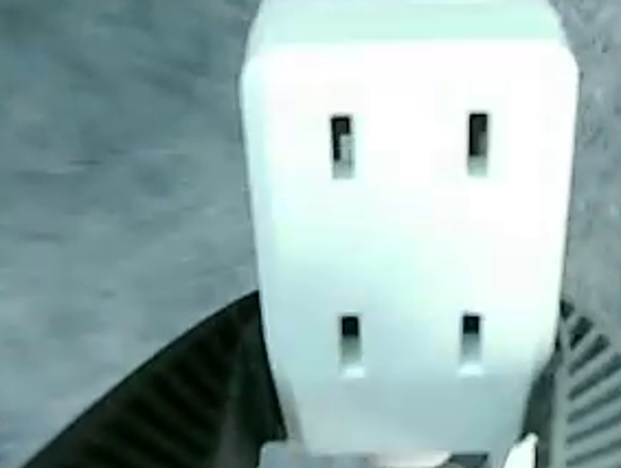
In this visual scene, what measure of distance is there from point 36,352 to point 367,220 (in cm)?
11.2

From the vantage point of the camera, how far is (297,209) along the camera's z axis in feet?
0.35

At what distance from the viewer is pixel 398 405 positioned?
121 mm

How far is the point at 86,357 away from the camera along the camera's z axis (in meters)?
0.20

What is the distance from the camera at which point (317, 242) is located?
0.11m

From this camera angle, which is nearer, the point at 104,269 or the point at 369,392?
the point at 369,392

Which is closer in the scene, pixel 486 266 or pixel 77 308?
pixel 486 266

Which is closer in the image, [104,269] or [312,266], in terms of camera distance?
[312,266]

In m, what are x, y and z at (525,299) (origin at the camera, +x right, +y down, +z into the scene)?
(0.024, 0.007, 0.112)

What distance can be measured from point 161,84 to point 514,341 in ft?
0.29

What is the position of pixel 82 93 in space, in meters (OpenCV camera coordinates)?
(-0.041, -0.025, 0.179)

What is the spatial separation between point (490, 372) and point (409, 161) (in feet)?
0.10

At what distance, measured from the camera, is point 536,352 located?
0.12 m

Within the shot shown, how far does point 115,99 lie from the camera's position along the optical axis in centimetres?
17.9

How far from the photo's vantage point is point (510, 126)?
10.0 cm

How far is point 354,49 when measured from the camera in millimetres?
98

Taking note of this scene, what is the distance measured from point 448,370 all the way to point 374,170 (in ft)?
0.09

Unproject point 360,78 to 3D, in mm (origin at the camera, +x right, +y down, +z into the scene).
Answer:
(5, -16, 98)

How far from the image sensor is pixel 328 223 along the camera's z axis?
0.353ft

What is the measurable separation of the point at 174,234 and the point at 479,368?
83 millimetres
